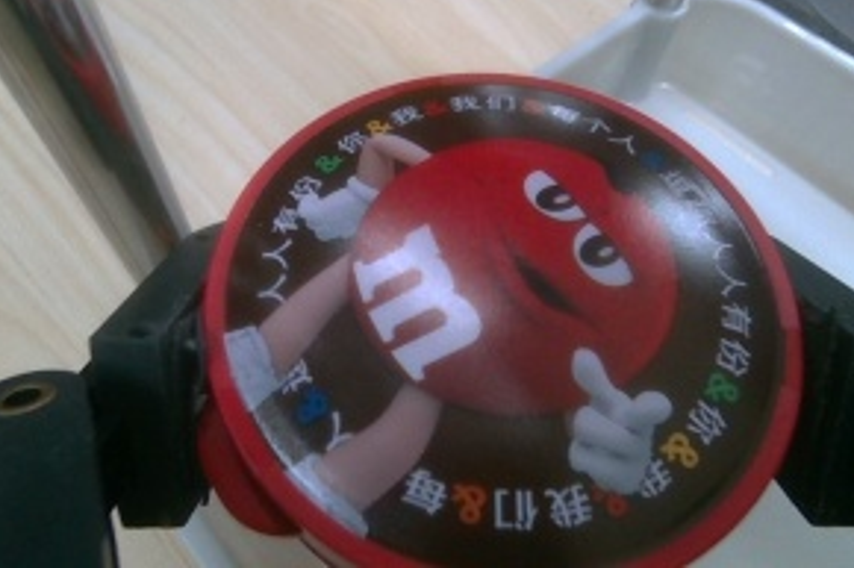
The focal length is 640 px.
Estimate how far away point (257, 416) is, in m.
0.066
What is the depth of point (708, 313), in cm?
7.4
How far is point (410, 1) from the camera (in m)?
0.280
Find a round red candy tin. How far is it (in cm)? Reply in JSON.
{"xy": [505, 336], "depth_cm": 7.2}
